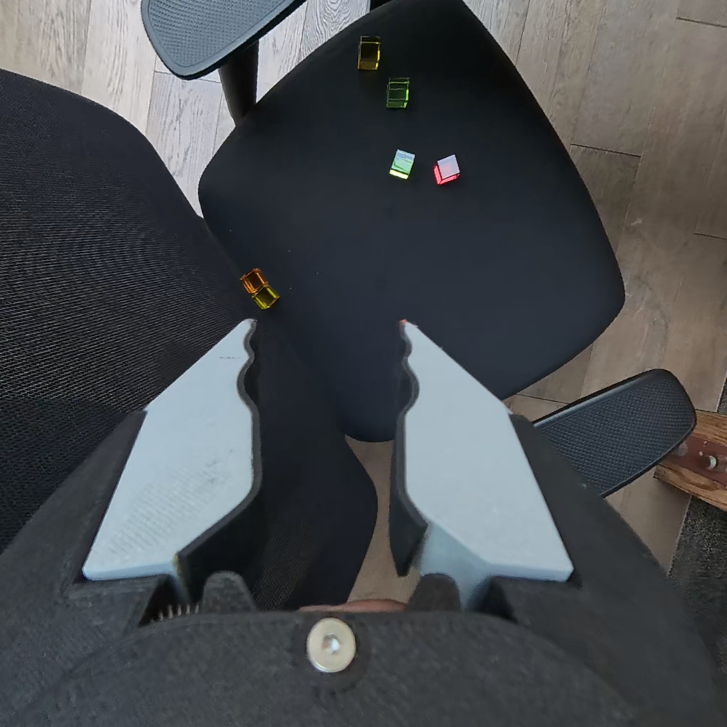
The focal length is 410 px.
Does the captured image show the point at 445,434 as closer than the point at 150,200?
Yes

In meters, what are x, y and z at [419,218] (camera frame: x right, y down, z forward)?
(0.072, -0.192, 0.551)

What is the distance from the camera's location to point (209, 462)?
7.7 centimetres

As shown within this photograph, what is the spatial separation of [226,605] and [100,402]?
0.201m

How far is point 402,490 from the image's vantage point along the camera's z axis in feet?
0.247

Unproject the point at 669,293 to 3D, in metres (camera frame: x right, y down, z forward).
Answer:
(0.735, -0.169, 1.058)

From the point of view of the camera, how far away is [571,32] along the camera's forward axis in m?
0.978

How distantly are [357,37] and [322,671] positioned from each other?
63.6 cm

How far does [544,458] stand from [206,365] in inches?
3.26

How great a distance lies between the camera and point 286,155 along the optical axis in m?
0.532

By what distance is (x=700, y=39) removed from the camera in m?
0.997

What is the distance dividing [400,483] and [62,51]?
1.332 m

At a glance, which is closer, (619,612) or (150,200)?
(619,612)

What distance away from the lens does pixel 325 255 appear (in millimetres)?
560

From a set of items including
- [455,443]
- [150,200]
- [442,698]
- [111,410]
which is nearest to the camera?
[442,698]

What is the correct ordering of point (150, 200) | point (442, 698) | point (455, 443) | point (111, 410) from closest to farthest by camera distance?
point (442, 698), point (455, 443), point (111, 410), point (150, 200)

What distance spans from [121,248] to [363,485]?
325 millimetres

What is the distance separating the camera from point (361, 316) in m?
0.571

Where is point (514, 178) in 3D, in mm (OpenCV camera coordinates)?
(194, -240, 550)

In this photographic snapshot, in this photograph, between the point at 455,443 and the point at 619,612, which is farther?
the point at 455,443

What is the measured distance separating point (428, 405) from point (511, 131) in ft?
1.872

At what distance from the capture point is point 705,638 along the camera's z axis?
117.1cm

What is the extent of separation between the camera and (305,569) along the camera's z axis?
30.7 centimetres
